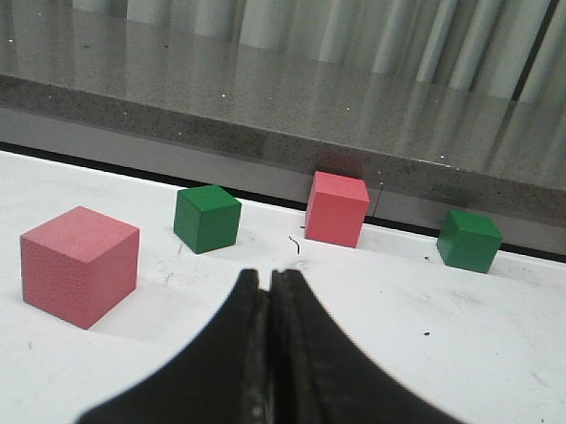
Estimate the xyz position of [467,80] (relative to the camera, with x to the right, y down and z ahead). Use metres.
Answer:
(0.439, -0.314, 1.122)

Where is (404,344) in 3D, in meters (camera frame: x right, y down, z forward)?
(0.102, 0.112, 0.403)

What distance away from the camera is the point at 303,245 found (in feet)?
1.690

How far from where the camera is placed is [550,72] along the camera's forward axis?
1.100 m

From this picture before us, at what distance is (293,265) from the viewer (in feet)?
1.560

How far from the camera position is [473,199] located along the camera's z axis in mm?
569

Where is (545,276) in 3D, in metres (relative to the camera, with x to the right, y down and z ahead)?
(0.307, 0.075, 0.560)

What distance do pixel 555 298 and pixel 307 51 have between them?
81.0 centimetres

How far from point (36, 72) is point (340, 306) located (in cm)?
46.2

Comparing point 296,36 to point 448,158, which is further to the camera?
point 296,36

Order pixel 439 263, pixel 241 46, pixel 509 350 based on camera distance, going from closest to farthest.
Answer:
pixel 509 350, pixel 439 263, pixel 241 46

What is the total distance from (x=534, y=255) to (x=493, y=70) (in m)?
0.657

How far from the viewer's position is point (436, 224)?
0.591 m

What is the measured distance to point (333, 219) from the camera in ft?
1.689

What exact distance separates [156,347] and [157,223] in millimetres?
178

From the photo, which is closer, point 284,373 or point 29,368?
point 284,373

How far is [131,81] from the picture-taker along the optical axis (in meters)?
0.619

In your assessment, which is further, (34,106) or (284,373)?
(34,106)

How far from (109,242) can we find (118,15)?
97.6cm

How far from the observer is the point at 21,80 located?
543mm

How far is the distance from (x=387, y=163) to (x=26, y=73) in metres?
0.447

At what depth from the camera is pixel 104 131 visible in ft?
1.860

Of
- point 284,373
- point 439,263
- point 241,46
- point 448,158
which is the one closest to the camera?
point 284,373
